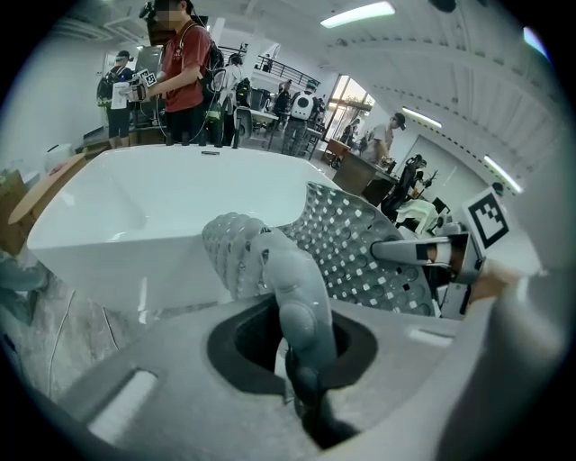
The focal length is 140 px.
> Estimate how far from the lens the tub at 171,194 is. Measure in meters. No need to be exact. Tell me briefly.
Approximately 0.7 m.
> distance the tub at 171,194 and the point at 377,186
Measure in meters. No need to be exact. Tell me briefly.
~2.2 m
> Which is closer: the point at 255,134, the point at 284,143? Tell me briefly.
The nearer one is the point at 284,143.
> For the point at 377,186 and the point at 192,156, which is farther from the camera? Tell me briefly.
The point at 377,186 sits farther back.
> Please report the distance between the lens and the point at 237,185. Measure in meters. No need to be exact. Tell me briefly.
I'd estimate 0.9 m.
